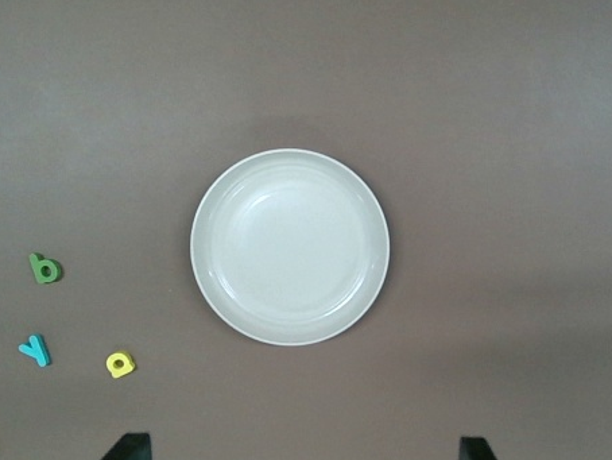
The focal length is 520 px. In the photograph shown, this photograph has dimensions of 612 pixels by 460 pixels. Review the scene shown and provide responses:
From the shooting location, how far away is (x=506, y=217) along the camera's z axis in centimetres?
53.6

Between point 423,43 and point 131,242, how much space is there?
362 mm

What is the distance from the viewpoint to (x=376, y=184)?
0.54 metres

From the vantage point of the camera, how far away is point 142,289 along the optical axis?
1.839 feet

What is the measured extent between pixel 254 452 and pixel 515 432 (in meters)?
0.29

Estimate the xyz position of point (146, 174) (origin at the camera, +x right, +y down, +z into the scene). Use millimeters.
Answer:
(-162, -56, 550)

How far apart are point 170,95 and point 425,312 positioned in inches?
13.57

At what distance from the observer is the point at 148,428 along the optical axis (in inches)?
22.63

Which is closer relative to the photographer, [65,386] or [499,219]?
[499,219]

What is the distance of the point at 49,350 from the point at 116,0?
0.37 meters

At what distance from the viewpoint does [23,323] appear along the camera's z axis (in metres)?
0.57

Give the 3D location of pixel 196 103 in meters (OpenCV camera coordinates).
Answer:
(-0.109, -0.127, 0.542)

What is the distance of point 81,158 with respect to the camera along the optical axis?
55.2cm

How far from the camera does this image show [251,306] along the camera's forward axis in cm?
54.8

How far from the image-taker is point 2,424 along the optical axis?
0.58 m

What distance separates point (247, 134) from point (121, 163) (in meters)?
0.13

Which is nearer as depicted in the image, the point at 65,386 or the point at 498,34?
the point at 498,34

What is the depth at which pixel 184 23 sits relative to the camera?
0.54 metres

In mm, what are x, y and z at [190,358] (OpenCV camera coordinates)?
(-123, 139, 565)

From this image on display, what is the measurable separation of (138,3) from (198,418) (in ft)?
1.42
